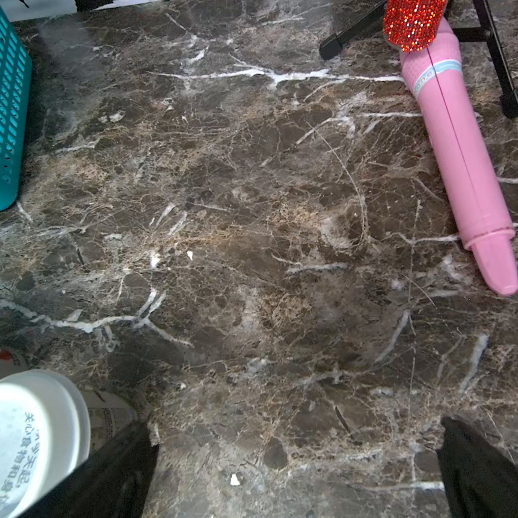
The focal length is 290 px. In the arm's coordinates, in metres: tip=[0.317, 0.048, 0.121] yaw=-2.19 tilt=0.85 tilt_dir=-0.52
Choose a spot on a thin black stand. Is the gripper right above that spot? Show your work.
Thin black stand: at (484, 33)
Going straight down, the gripper lands at: (312, 410)
Gap right in the picture ≈ 0.150 m
Gap up in the picture ≈ 0.268 m
Picture right, in the arm's axes = (cos(yaw), sin(yaw)) = (cos(-2.19), sin(-2.19)) = (-0.580, -0.814)
Picture up, in the arm's axes = (-sin(yaw), cos(yaw)) = (0.814, -0.580)
Move = gap right × picture right + gap up × picture up = 0.150 × (-0.580, -0.814) + 0.268 × (0.814, -0.580) = (0.131, -0.278) m
Target = tip + move = (0.317, 0.048) + (0.131, -0.278) = (0.448, -0.230) m
Distance to move = √(0.131² + (-0.278)²) = 0.307 m
Lined up (within 0.02 m)? 0.307 ≥ 0.02, so no
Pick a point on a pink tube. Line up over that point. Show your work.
Pink tube: at (433, 76)
Going straight down, the gripper lands at: (312, 410)
Gap right in the picture ≈ 0.105 m
Gap up in the picture ≈ 0.233 m
Picture right, in the arm's axes = (cos(yaw), sin(yaw)) = (cos(-2.19), sin(-2.19)) = (-0.580, -0.814)
Picture up, in the arm's axes = (-sin(yaw), cos(yaw)) = (0.814, -0.580)
Move = gap right × picture right + gap up × picture up = 0.105 × (-0.580, -0.814) + 0.233 × (0.814, -0.580) = (0.129, -0.221) m
Target = tip + move = (0.317, 0.048) + (0.129, -0.221) = (0.446, -0.173) m
Distance to move = √(0.129² + (-0.221)²) = 0.256 m
Lined up before the move (within 0.02 m)? 0.256 ≥ 0.02, so no
